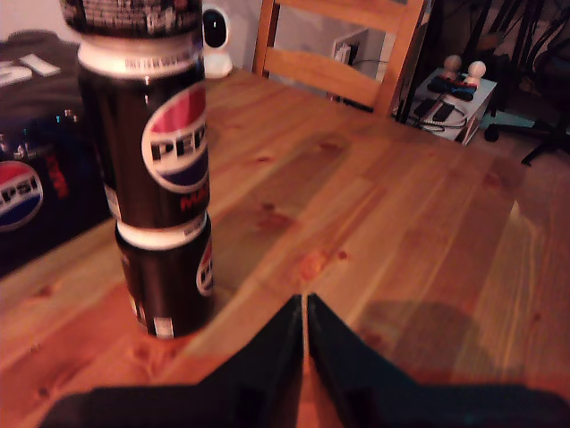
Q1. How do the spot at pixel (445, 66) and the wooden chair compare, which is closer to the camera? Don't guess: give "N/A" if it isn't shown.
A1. The wooden chair

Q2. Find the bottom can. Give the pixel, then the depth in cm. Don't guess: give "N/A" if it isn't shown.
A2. (169, 277), 27.9 cm

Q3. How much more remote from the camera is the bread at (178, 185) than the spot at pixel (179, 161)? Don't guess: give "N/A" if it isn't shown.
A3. N/A

